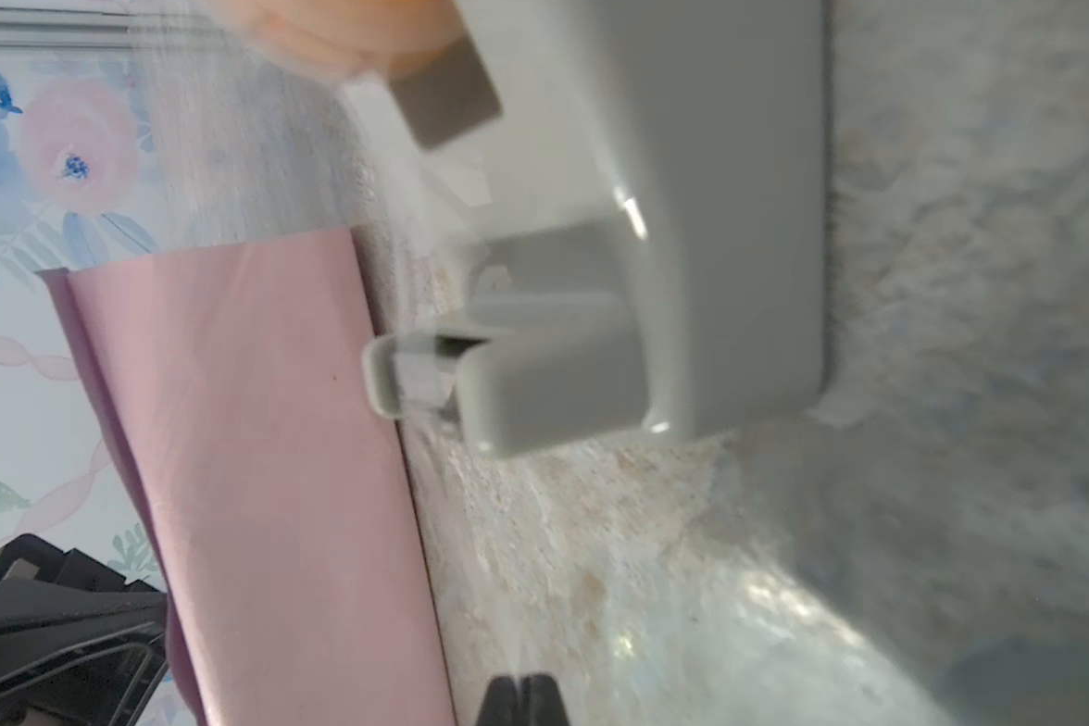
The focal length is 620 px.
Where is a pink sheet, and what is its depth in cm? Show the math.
Pixel: (218, 340)
Opposite edges: (173, 603), (420, 546)
Size in the image = √((420 - 173)² + (603 - 546)²) = 253 px
Actual size ≈ 7.5 cm
Distance = focal length × actual size / size in the image = 620 × 7.5 / 253 = 18.4 cm
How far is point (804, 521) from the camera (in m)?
0.086
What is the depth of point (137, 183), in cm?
77.5
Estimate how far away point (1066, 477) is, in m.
0.060
